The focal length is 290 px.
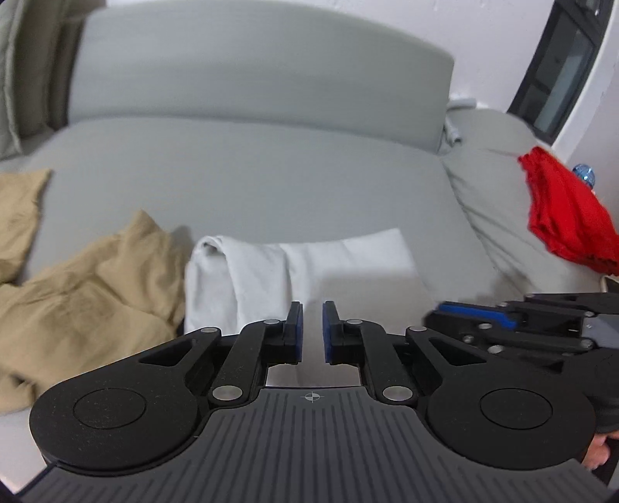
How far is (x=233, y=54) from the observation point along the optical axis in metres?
0.44

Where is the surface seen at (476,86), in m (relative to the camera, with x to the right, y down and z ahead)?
(0.484, -0.471, 0.678)

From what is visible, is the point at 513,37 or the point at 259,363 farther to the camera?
the point at 513,37

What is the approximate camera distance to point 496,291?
0.987 ft

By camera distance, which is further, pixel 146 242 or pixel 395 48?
pixel 395 48

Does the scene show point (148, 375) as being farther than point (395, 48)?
No

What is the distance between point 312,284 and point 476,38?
0.83m

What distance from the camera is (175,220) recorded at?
0.28 metres

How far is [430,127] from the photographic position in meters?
0.58

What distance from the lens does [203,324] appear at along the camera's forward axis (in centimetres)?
17.6

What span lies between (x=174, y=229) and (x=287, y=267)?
0.13 m

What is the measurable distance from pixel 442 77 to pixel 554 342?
63.1 centimetres

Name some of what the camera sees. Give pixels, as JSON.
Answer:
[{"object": "red cloth", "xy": [565, 217]}, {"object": "dark window", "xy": [561, 74]}]

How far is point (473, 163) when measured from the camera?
508 mm

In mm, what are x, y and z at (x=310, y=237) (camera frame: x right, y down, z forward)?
(-6, -7, 302)

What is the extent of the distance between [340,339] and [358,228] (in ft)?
0.79

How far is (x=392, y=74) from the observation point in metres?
0.52

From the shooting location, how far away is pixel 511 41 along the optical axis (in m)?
0.55
